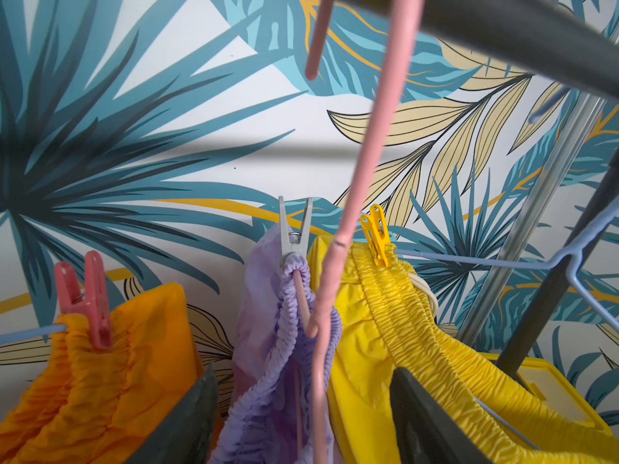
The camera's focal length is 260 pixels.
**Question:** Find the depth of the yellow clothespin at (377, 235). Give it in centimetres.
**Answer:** 25 cm

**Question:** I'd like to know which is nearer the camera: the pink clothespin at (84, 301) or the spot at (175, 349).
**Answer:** the pink clothespin at (84, 301)

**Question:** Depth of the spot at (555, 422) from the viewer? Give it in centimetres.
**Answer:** 22 cm

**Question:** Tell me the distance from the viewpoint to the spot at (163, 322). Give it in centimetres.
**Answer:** 18 cm

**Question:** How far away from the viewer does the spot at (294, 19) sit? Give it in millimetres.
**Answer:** 283 mm

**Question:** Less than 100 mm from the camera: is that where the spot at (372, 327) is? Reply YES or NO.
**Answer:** NO

